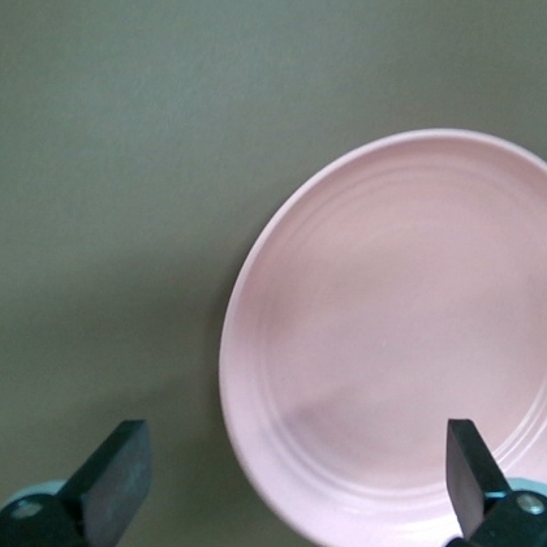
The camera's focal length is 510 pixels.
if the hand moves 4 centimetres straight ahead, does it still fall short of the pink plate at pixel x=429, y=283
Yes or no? yes
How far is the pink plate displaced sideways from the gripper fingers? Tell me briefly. About 5.8 centimetres right.
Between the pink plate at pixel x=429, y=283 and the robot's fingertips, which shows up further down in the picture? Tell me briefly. In the picture, the robot's fingertips appear further down.
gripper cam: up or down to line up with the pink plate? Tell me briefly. Needs to go up.
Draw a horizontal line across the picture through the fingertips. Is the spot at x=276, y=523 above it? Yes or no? No.
